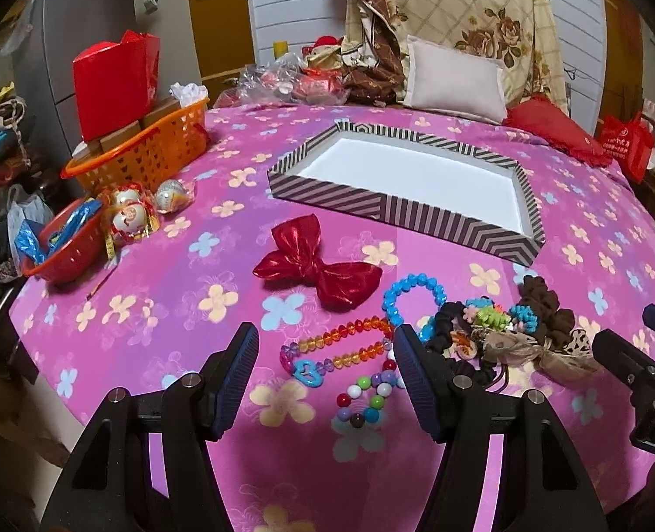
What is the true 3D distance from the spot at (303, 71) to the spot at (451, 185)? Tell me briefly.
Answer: Best guess: 83.1 cm.
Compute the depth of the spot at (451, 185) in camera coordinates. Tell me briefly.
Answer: It's 34.0 cm away.
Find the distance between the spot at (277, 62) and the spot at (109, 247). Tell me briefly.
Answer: roughly 94.8 cm
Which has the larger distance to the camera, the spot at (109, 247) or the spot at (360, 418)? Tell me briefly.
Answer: Farther: the spot at (109, 247)
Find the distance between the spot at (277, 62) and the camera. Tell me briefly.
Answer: The camera is 81.2 cm from the spot at (277, 62).
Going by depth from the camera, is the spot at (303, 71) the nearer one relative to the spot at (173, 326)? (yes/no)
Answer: No.
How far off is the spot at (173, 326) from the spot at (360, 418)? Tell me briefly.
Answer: approx 17.4 cm
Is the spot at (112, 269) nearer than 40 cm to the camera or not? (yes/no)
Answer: Yes.
